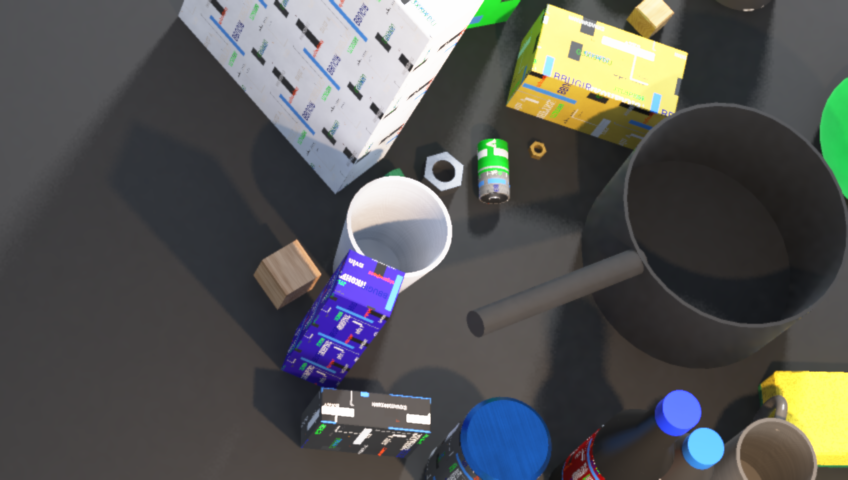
The distance between the lens and the pot at x=705, y=238 is 214 centimetres.
The distance between the lens and the mug at x=768, y=449 is 203 centimetres.
The distance between the lens and the battery at x=493, y=171 is 208 centimetres.
The distance between the lens and the cube at x=650, y=17 is 218 centimetres.
The distance between the lens and the point at x=461, y=277 is 207 centimetres.
The distance between the lens and the point at x=450, y=272 is 206 centimetres.
In this image, the depth of the point at x=845, y=73 is roughly 224 centimetres.
